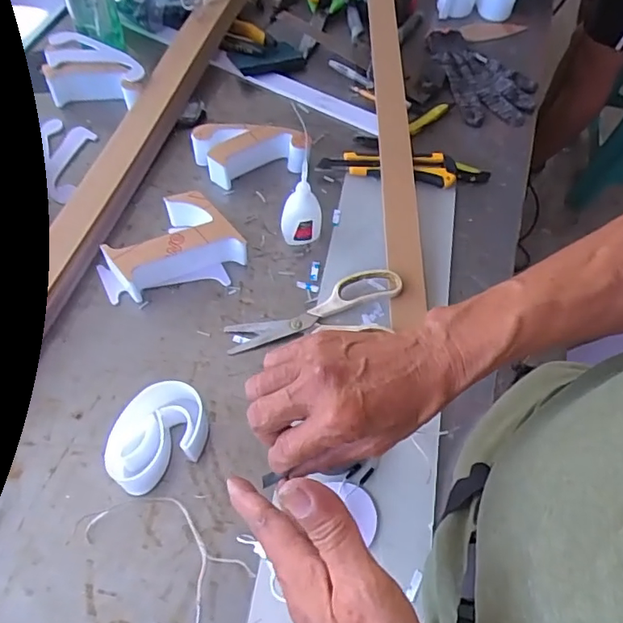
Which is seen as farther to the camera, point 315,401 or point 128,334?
point 128,334

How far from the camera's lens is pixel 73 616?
404 mm

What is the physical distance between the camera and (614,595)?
0.701 feet

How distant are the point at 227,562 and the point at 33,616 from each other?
151mm

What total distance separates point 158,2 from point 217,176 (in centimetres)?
30.9

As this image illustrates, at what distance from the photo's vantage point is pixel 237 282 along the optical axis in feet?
1.859

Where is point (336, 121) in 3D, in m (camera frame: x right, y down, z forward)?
(0.034, -0.253, 0.696)

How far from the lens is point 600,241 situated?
0.344 m

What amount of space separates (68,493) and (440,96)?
66.1 centimetres

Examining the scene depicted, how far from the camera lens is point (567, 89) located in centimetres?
126.0

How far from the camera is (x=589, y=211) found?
5.316ft

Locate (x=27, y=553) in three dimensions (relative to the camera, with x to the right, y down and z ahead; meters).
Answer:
(-0.230, 0.196, 0.426)

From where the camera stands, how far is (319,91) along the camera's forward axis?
2.368 feet

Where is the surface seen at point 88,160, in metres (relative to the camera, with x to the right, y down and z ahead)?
(-0.269, -0.182, 0.632)

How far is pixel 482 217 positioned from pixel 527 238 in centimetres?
107.7

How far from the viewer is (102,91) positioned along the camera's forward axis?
0.669 m

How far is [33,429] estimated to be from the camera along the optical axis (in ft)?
1.553

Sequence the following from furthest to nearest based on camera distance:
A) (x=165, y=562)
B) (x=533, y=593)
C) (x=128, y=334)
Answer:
1. (x=128, y=334)
2. (x=165, y=562)
3. (x=533, y=593)

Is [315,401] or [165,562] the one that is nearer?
[315,401]

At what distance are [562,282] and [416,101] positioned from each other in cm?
47.9

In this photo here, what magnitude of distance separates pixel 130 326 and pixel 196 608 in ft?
0.876

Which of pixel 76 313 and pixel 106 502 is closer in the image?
pixel 106 502

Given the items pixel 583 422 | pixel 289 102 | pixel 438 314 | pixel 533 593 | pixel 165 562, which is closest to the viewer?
pixel 533 593
